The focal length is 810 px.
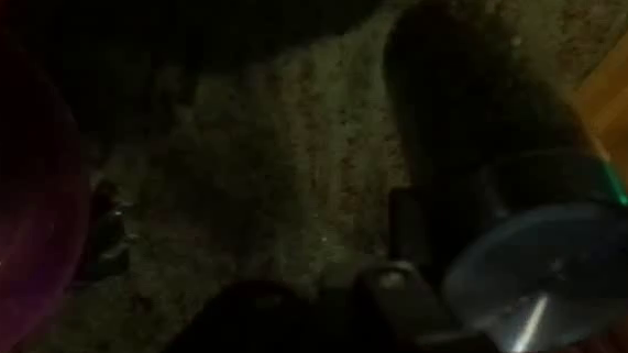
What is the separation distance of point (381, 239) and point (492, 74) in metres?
0.174

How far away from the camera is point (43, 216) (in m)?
0.299

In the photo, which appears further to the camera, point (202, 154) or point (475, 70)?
point (202, 154)

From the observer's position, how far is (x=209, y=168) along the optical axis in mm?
312

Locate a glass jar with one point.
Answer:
(474, 83)

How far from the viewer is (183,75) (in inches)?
11.30

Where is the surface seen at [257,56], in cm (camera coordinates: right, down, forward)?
(-1.9, -4.3, 28.7)

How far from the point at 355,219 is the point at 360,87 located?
0.064 m

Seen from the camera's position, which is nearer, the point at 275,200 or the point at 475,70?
the point at 475,70

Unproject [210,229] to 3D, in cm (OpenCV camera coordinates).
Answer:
(-4.1, 2.1, 33.0)

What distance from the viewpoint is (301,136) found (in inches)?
12.21

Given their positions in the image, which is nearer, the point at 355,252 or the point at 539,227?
the point at 539,227

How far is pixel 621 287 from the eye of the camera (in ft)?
0.528

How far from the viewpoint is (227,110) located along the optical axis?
29.8cm

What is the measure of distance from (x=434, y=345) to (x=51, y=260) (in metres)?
0.227

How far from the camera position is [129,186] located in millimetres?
311

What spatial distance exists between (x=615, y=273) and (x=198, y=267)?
21.2 centimetres

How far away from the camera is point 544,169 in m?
0.155
